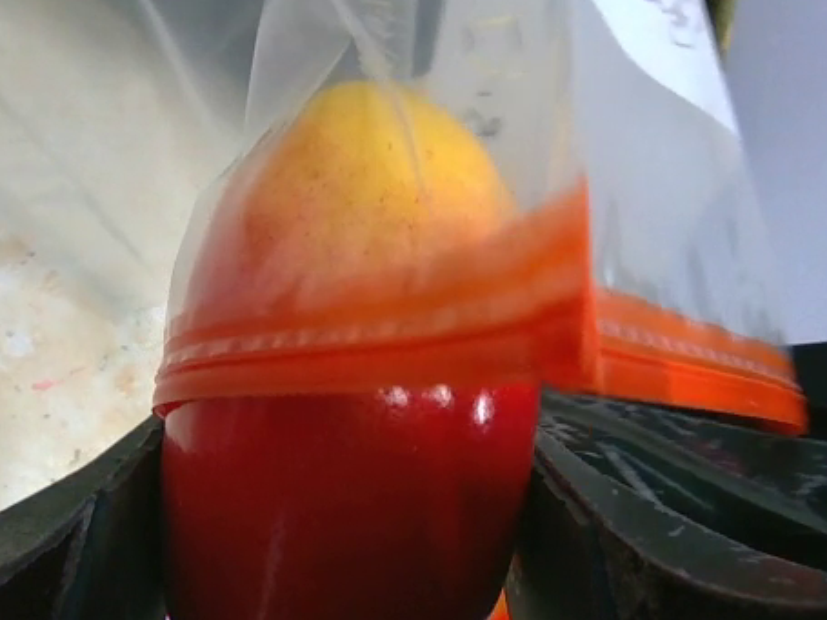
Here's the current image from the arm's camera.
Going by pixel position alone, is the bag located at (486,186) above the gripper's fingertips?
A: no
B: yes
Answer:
B
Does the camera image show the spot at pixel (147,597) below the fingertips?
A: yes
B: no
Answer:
A
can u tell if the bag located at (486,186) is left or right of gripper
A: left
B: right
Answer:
B
